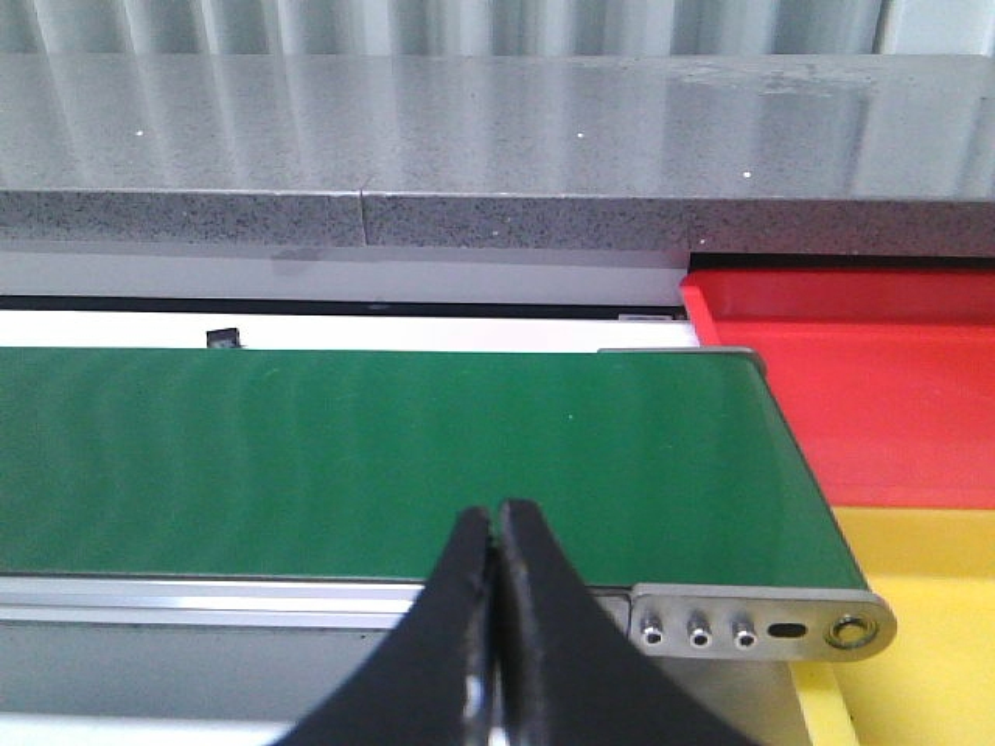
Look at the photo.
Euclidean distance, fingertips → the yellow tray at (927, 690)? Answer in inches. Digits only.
9.7
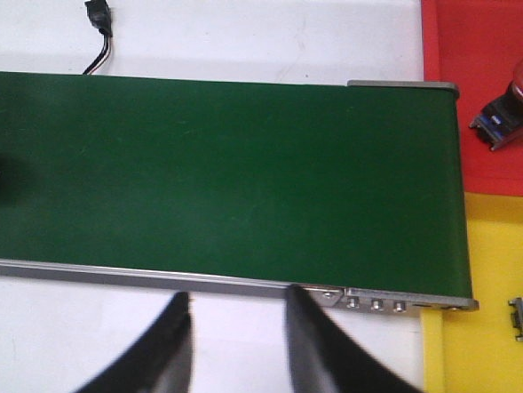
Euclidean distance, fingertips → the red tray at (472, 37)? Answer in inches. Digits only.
16.4
